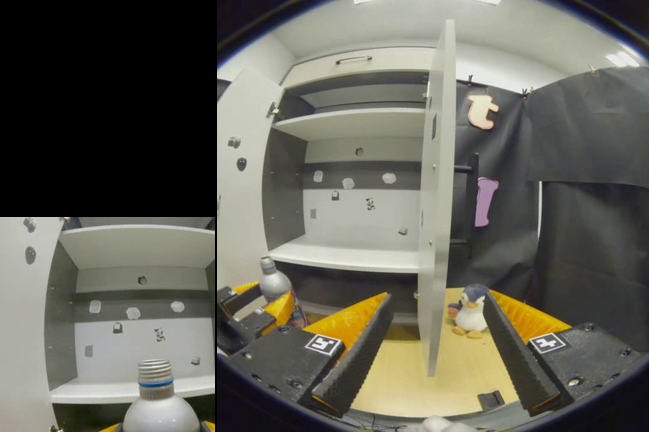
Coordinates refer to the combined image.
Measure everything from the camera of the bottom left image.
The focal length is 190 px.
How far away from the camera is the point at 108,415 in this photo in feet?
1.754

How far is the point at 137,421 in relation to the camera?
10.1 centimetres

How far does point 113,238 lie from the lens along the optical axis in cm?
44.9

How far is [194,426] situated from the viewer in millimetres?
92

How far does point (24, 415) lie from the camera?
0.226m

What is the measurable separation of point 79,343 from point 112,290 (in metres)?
0.227

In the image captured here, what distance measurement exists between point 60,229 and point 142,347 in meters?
0.471

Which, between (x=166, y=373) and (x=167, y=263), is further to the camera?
(x=167, y=263)

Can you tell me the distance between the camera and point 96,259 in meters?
0.575

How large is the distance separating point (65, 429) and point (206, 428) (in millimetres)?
349

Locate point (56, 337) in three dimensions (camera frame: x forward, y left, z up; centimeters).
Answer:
(44.7, 13.1, -3.4)

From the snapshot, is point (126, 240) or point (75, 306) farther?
point (75, 306)

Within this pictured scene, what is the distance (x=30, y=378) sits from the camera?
0.272 meters

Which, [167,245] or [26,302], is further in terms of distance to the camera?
[167,245]

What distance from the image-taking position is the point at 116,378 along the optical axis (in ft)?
1.799

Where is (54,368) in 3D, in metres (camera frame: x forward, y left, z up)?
(0.412, 0.131, -0.111)

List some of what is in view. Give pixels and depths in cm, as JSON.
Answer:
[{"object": "open white cabinet", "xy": [112, 390], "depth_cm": 36.5}]

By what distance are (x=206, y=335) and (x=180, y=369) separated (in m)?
0.166
